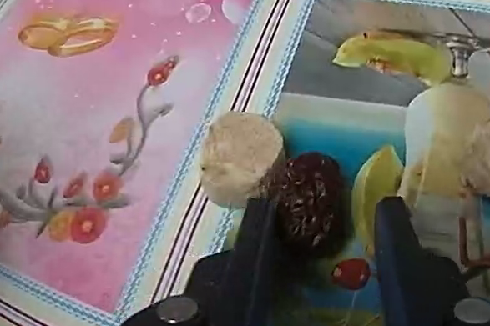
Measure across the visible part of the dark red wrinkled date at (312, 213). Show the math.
Actual size ~ 2.6 cm
Endpoints: (306, 153), (317, 258)
Size in the image = sqrt((317 - 306)**2 + (258 - 153)**2) = 106 px
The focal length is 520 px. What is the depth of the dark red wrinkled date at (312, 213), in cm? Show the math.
Distance from the camera = focal length * actual size / size in the image = 520 * 2.6 / 106 = 12.8 cm
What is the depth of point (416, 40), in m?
0.17
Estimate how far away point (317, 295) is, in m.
0.12
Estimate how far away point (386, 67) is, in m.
0.16
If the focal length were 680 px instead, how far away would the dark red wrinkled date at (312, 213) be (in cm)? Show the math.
Distance from the camera = focal length * actual size / size in the image = 680 * 2.6 / 106 = 16.7 cm
